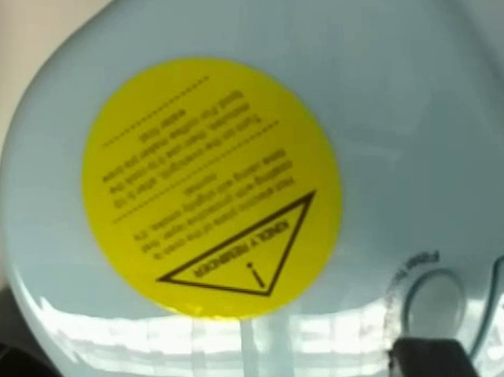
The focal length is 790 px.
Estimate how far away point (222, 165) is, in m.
0.184
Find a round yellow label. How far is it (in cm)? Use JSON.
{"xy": [211, 191], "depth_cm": 18.7}
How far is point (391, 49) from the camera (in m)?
0.168
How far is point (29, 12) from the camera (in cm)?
38.8
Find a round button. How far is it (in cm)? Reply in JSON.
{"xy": [434, 308], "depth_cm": 18.7}
